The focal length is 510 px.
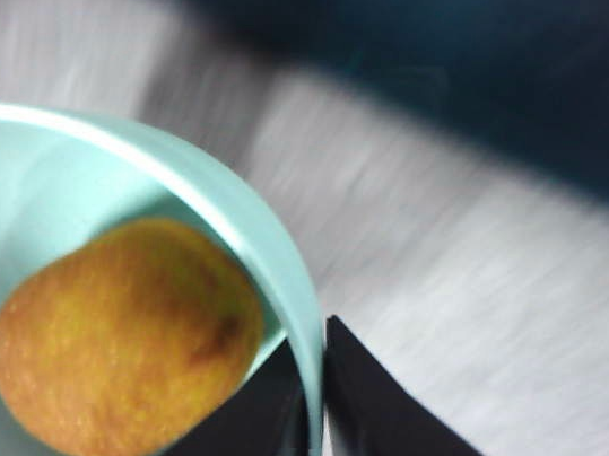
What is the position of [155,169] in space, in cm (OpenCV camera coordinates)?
(-2.4, -0.9, 8.3)

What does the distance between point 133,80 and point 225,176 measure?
8.8 cm

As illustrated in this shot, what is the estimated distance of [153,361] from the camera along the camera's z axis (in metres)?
0.117

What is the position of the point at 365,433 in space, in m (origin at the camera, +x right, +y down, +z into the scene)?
(0.009, 0.030, 0.076)

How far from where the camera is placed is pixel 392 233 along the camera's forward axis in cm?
18.2

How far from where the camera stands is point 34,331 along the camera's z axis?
0.119 m

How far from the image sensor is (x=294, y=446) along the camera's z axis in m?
0.091

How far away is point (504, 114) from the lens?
0.530 ft

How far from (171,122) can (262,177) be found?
0.039 m

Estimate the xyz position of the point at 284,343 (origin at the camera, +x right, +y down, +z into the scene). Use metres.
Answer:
(-0.004, 0.024, 0.106)

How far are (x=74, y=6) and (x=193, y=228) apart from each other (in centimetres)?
10.4

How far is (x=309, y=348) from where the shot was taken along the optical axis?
0.095 meters

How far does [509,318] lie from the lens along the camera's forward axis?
0.603 ft

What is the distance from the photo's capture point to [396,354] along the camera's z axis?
0.196m

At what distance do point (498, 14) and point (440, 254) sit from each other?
3.19 inches

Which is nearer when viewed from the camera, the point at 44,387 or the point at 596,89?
the point at 44,387

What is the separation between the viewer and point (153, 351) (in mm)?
117

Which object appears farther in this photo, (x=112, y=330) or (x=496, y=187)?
(x=496, y=187)

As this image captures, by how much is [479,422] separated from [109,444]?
138 mm

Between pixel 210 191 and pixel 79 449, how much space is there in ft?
0.251

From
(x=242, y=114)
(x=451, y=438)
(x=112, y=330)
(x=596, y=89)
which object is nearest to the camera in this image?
(x=451, y=438)

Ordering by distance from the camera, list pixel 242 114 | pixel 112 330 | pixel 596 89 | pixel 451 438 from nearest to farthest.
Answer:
pixel 451 438, pixel 112 330, pixel 596 89, pixel 242 114

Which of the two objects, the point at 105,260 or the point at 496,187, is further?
the point at 496,187
